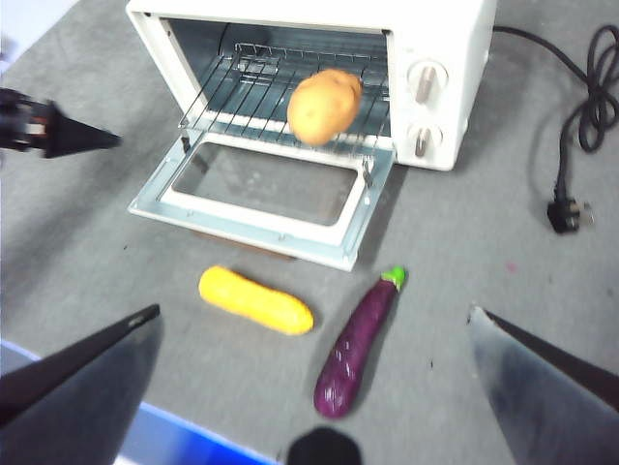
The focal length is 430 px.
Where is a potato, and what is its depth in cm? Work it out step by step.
Pixel: (323, 106)
Edges: (290, 127), (360, 81)
Size in pixels = sqrt((360 - 290)^2 + (127 - 81)^2) = 84 px
True size: about 8.9 cm
Depth = focal length * true size / size in pixels = 430 * 8.9 / 84 = 45.6 cm
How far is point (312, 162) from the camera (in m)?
0.56
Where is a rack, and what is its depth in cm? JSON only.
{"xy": [248, 84], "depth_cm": 62.5}
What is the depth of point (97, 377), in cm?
9.5
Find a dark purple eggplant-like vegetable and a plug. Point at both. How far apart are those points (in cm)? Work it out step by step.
Dark purple eggplant-like vegetable: at (338, 383), depth: about 38.0 cm
Plug: at (566, 215), depth: about 44.1 cm
Difference across the image: about 27.5 cm
Depth difference = 44.1 - 38.0 = 6.1 cm
Straight-line distance = sqrt(difference across the image^2 + depth difference^2) = sqrt(27.5^2 + 6.1^2) = 28.2 cm
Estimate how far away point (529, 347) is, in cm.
10.3
